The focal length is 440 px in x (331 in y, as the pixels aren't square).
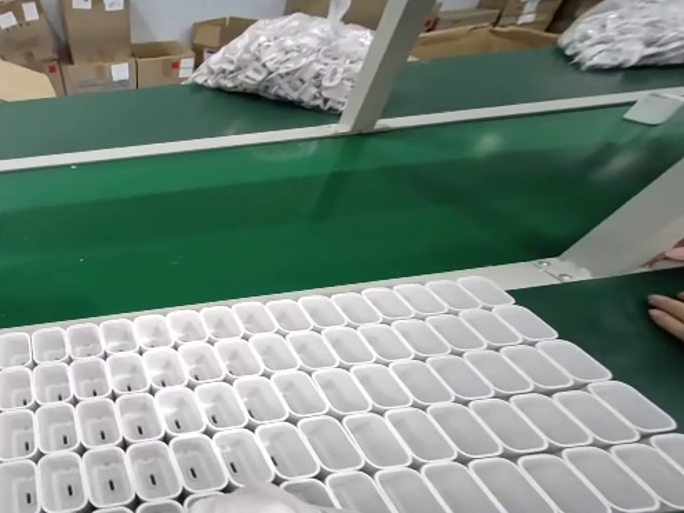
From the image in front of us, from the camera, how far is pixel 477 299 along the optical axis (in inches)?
17.76

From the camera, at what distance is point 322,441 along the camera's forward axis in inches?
12.79

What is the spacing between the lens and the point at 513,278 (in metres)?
0.564

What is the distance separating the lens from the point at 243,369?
0.358 meters

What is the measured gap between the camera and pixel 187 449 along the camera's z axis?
0.284 m

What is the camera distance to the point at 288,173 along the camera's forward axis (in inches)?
27.84

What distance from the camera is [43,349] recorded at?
1.003 feet

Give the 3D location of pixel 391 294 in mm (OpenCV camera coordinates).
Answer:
(37, 43, 433)

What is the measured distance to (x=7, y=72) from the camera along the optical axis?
3.295 feet

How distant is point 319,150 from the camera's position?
0.785m
